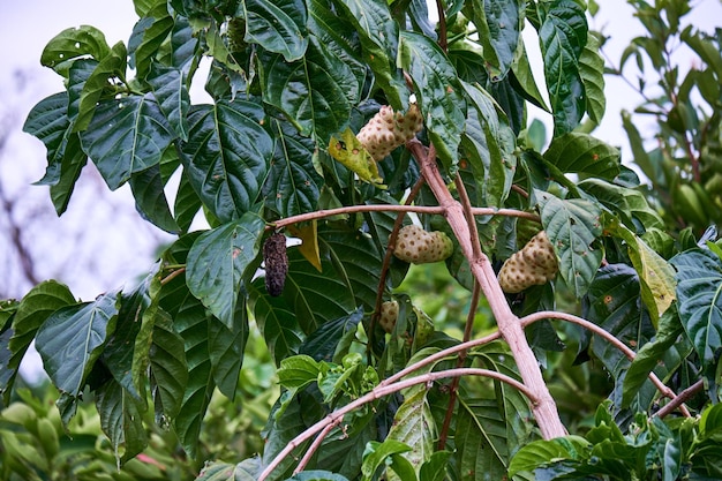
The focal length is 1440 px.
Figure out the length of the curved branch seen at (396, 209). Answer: approximately 0.3 m
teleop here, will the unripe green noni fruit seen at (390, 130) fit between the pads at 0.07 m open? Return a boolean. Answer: true
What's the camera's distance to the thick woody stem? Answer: approximately 1.6 m
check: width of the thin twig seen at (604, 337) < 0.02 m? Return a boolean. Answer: true
